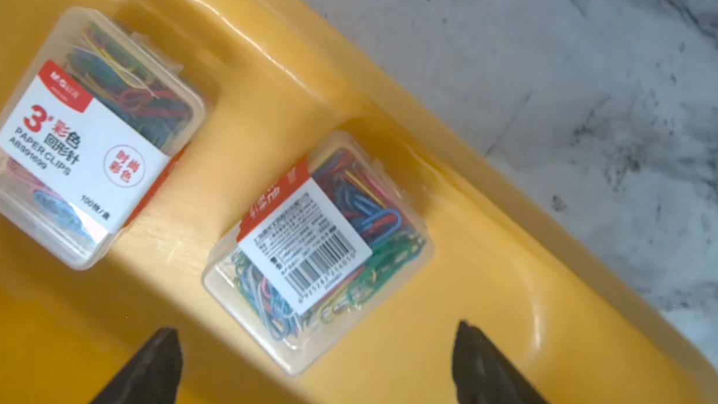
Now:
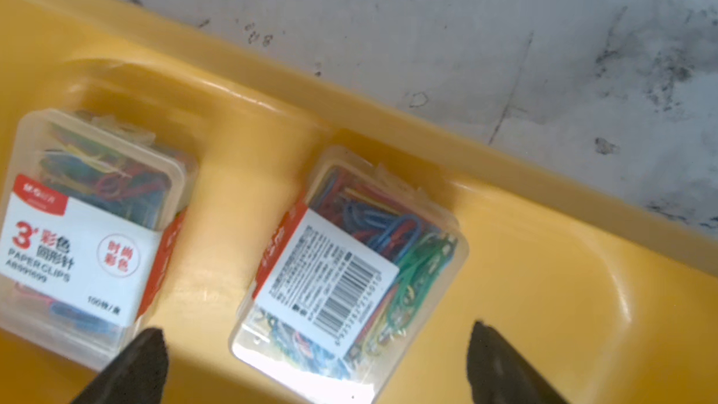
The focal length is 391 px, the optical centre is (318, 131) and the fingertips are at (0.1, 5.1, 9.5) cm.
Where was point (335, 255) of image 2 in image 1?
[322, 224]
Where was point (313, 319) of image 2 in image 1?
[285, 275]
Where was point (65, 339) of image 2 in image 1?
[41, 227]
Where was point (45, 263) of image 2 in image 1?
[50, 152]
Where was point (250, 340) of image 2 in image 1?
[217, 279]
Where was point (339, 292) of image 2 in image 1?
[315, 257]
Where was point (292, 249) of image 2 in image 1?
[286, 208]
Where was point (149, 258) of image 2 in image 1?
[152, 178]
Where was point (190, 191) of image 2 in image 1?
[200, 129]
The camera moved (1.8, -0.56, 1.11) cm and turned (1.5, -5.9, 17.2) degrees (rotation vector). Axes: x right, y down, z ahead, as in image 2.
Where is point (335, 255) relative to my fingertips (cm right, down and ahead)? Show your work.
Match in image 1: (322, 224)
Lens distortion: small
With the camera's turn undone = (322, 224) rotated by (-1.5, 5.9, -17.2) degrees = (391, 224)
Parallax in x = 391 - 335 = 56 px
Pixels from centre = 391 - 318 = 73 px
Depth = (focal length * move right - pixels from centre * move ahead) / parallax = (391 * 1.8 - 73 * 1.11) / 56 = (703.8 - 81.03) / 56 = 622.77 / 56 = 11.1 cm
Right of the camera ≈ 0.5 cm
Down from the camera ≈ 3.3 cm
Offset = (right, down, depth) - fingertips = (0.5, 3.3, 11.1) - (0.1, 5.1, 9.5) = (0.4, -1.8, 1.6) cm
Between the fingers? no
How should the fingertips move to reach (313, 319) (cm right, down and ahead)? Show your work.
Match in image 1: (285, 275)
Lens distortion: small
With the camera's turn undone = (285, 275) rotated by (-1.5, 5.9, -17.2) degrees = (371, 284)
Parallax in x = 371 - 313 = 58 px
Pixels from centre = 371 - 318 = 53 px
Depth = (focal length * move right - pixels from centre * move ahead) / parallax = (391 * 1.8 - 53 * 1.11) / 58 = (703.8 - 58.83) / 58 = 644.97 / 58 = 11.1 cm
Right of the camera ≈ -0.2 cm
Down from the camera ≈ 5.0 cm
Offset = (right, down, depth) - fingertips = (-0.2, 5.0, 11.1) - (0.1, 5.1, 9.5) = (-0.3, -0.1, 1.6) cm
Between the fingers? maybe
